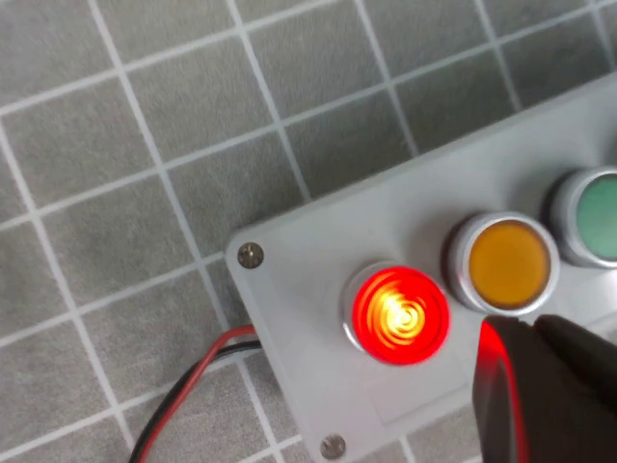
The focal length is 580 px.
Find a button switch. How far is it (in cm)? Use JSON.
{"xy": [400, 313], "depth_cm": 14.6}
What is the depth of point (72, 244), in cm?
21.6
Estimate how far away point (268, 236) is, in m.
0.160
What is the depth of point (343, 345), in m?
0.162
